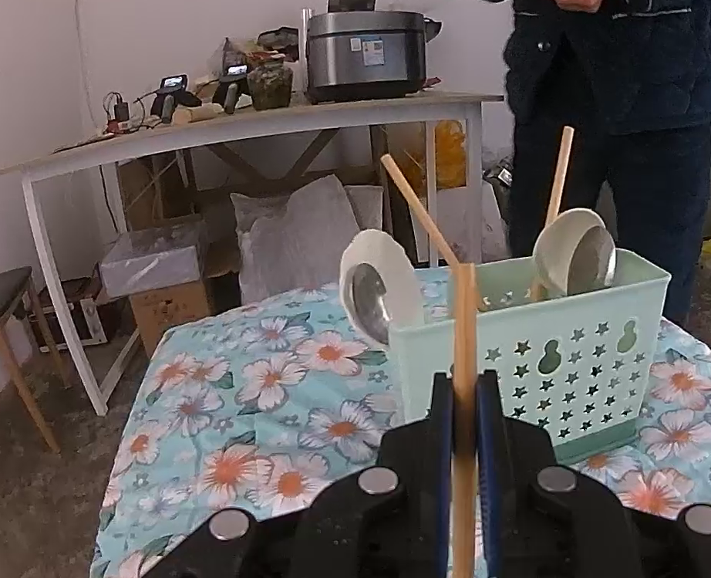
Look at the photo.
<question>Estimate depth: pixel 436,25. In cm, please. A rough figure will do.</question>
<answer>184 cm</answer>
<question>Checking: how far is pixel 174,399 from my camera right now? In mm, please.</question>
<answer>426 mm</answer>
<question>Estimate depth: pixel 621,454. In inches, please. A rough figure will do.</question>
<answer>11 in</answer>
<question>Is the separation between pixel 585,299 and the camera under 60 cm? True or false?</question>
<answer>true</answer>
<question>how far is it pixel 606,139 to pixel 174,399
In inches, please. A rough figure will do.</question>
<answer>28 in</answer>
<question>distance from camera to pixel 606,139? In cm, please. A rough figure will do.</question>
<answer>67 cm</answer>
